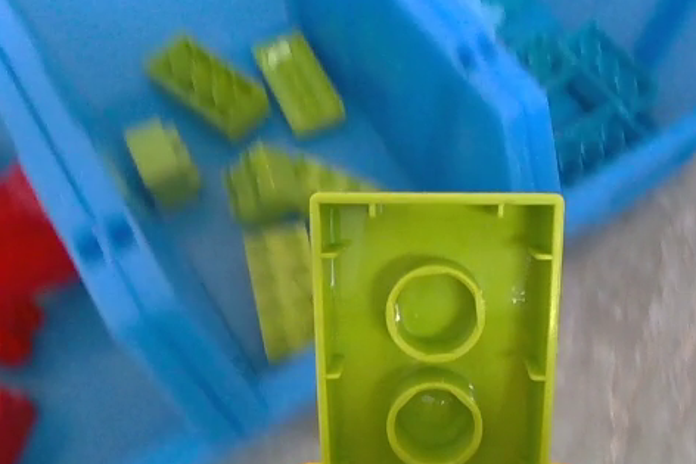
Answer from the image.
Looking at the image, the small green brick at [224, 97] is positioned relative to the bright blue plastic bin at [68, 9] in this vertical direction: down.
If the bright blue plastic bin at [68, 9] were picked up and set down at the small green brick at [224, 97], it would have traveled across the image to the right.
